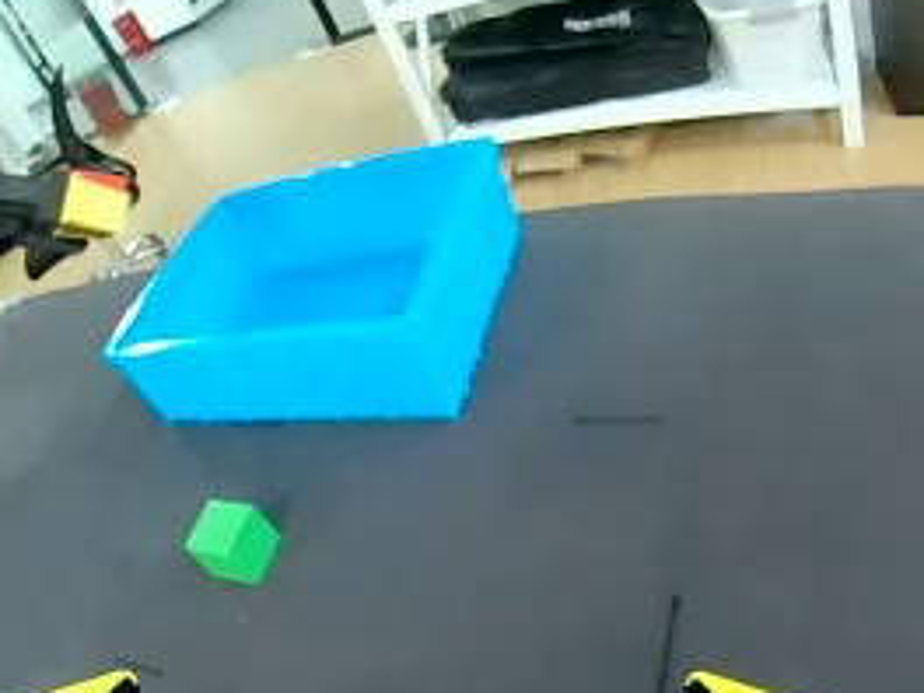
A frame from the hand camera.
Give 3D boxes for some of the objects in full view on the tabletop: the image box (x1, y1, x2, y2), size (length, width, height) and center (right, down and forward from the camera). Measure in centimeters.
green cube: [186, 497, 280, 584], [3.6, 3.5, 2.7], [-11.1, 10.0, 35.1] cm

